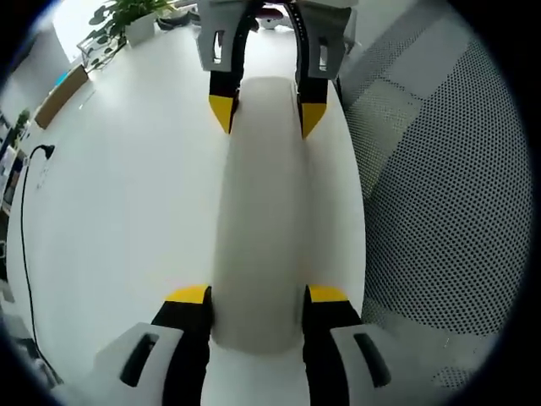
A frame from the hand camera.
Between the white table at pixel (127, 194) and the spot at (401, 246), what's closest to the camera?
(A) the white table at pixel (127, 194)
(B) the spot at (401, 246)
B
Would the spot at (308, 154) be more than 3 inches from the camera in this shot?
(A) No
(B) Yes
B
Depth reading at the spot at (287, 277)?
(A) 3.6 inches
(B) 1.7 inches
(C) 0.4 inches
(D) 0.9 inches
A
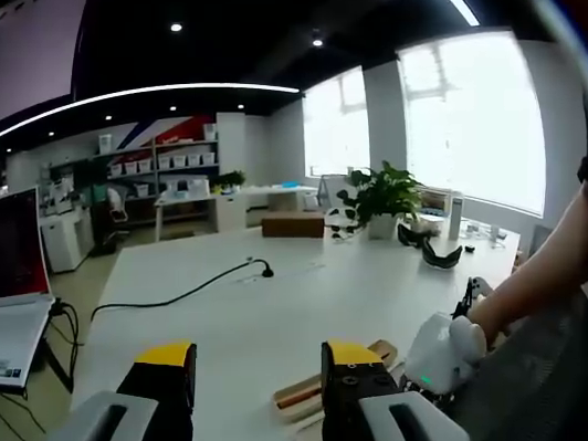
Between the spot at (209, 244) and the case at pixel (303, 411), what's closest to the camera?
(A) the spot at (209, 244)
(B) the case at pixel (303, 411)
B
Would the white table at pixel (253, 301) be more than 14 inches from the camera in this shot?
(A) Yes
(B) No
A
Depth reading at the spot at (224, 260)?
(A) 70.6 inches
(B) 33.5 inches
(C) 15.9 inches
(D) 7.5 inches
B
